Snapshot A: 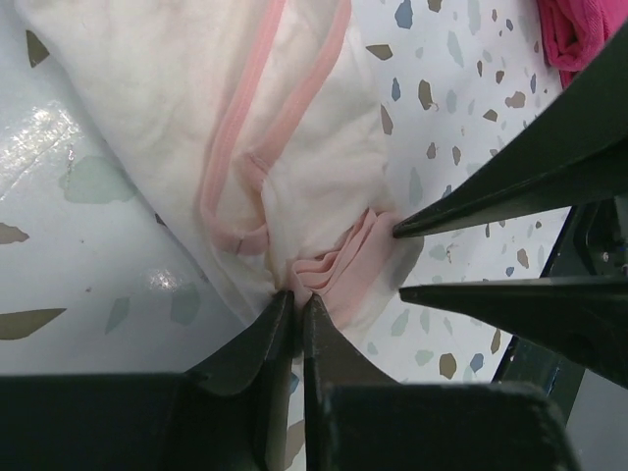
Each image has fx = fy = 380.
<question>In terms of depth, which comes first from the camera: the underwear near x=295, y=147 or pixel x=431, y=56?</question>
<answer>the underwear near x=295, y=147</answer>
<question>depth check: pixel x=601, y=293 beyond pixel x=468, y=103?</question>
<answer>no</answer>
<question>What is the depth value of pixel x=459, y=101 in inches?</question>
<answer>9.1 in</answer>
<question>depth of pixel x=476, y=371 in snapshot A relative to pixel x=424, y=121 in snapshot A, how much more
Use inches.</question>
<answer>1.4 in</answer>
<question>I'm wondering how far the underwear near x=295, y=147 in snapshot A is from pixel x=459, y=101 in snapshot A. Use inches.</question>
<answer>5.5 in</answer>
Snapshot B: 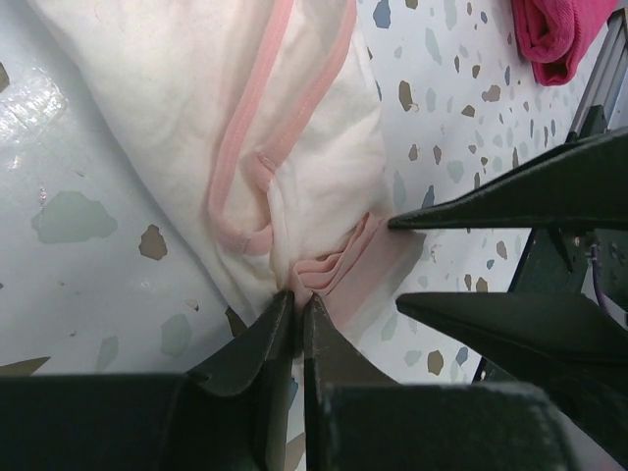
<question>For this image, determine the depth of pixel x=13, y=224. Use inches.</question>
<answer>3.9 in</answer>
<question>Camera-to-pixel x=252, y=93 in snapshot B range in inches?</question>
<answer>5.1 in</answer>
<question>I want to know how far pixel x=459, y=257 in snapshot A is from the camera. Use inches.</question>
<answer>9.1 in</answer>
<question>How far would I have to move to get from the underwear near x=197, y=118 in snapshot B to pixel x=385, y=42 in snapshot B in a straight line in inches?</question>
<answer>4.8 in</answer>
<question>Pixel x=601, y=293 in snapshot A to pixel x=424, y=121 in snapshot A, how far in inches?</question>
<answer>5.9 in</answer>
